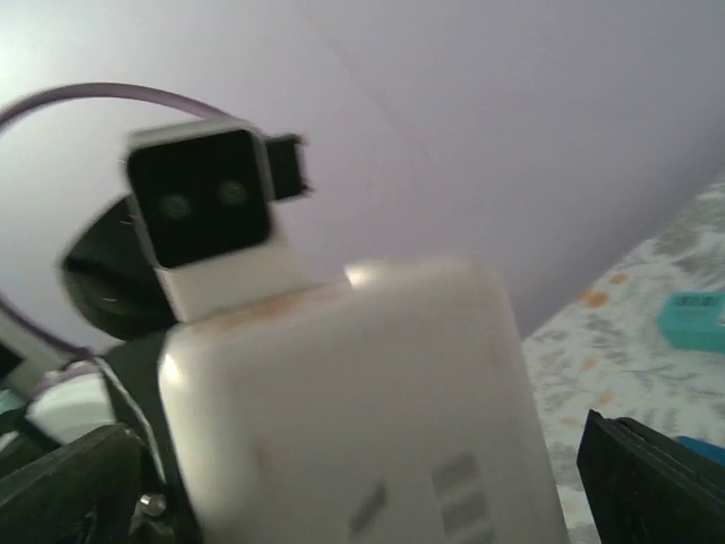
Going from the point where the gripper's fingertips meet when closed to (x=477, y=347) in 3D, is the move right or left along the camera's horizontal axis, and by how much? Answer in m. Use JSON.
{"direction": "right", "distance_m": 0.018}

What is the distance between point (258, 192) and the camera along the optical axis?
161 mm

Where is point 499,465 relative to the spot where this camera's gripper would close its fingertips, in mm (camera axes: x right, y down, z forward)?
(22, -2, -12)

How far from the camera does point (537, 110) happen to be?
64.0 cm

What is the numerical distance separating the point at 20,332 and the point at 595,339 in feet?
2.530

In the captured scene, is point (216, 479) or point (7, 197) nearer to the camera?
point (216, 479)

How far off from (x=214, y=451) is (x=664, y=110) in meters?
0.762

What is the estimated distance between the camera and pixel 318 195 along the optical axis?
653 mm

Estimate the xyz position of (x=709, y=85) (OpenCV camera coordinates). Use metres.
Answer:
(0.463, -0.248, 0.647)

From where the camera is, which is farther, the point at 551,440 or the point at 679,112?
the point at 679,112

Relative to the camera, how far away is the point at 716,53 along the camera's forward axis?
0.635 m

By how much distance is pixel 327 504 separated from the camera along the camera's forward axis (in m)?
0.076

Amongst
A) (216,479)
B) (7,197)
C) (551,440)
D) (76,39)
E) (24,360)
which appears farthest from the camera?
(24,360)

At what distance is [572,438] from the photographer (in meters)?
0.503

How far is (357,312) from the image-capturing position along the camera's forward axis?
75 millimetres

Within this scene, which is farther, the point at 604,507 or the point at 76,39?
the point at 76,39

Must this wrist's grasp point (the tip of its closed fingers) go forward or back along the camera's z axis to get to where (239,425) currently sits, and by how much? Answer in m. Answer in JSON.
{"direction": "back", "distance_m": 0.024}

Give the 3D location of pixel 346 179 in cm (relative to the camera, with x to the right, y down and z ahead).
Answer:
(-2.2, -12.3, 64.9)

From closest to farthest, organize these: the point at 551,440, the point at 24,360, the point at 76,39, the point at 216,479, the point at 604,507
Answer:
the point at 216,479
the point at 604,507
the point at 551,440
the point at 76,39
the point at 24,360

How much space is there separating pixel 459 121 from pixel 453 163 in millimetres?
54

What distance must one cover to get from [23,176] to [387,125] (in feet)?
1.563

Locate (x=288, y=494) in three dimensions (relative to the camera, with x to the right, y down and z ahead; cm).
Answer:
(-1.1, 3.4, 7.4)

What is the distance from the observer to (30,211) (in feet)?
2.086

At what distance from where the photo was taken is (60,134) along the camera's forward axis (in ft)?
1.993

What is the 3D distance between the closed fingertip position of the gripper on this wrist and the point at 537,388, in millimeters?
550

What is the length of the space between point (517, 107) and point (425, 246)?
21.8cm

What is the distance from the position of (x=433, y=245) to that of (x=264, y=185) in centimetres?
54.1
